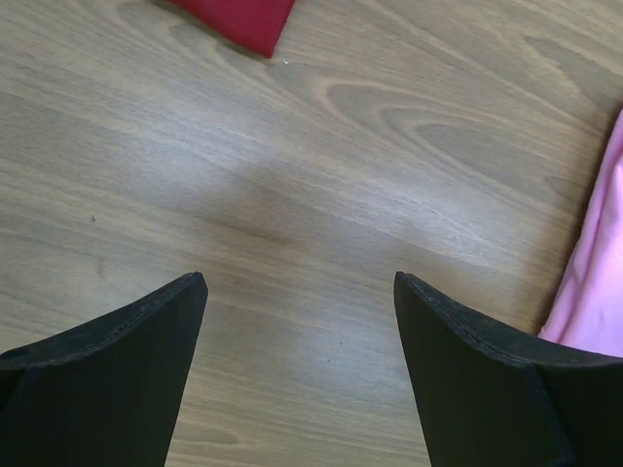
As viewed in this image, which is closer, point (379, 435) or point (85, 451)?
point (85, 451)

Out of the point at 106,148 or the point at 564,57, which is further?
the point at 564,57

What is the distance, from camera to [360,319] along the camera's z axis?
0.233 meters

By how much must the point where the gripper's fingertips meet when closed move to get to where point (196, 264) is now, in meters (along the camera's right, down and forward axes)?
(-0.059, -0.002, 0.061)

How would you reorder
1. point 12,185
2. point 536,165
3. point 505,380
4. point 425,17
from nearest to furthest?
point 505,380 < point 12,185 < point 425,17 < point 536,165

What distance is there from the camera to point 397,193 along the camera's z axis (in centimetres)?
22.7

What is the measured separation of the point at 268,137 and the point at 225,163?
2.7 cm

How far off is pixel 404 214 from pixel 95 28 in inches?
7.50

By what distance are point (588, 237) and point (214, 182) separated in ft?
0.770

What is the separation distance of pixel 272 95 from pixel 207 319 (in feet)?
0.424

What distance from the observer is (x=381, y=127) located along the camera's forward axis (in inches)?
8.66

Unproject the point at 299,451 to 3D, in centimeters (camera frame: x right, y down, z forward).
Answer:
(-0.9, 13.3, 23.6)

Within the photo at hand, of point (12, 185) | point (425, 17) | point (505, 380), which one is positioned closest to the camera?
point (505, 380)

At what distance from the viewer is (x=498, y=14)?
0.224 metres

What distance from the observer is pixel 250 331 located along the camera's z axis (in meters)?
0.221

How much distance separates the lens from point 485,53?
0.741ft

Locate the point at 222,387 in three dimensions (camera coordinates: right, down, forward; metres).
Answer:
(-0.054, 0.087, 0.222)

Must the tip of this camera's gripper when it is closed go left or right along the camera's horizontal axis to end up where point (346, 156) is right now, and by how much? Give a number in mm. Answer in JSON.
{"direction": "right", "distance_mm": 24}

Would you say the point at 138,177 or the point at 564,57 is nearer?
the point at 138,177

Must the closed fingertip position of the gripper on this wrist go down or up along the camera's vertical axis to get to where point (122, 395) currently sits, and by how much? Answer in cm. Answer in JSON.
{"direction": "down", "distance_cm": 1.9}

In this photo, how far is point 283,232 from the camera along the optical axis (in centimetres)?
21.7

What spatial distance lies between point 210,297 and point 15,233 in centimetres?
10.3

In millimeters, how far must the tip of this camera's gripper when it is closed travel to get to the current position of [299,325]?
84

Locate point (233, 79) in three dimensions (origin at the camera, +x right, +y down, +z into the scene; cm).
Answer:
(-4.3, -8.5, 20.2)

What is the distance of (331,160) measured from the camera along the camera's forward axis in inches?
8.54

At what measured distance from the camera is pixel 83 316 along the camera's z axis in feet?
0.666

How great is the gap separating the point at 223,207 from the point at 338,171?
2.67 inches
